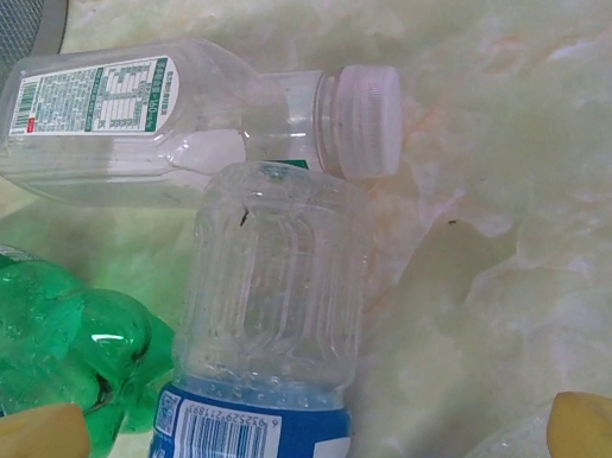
### How much is the distance from the surface at (465, 433) to the blue-labelled bottle at pixel (270, 312)?
0.088 m

### How much is the distance from the green bottle at pixel (31, 335) to the surface at (513, 294)?
0.173 m

### How much is the distance from the surface at (396, 405) to the surface at (7, 320)?
0.145 m

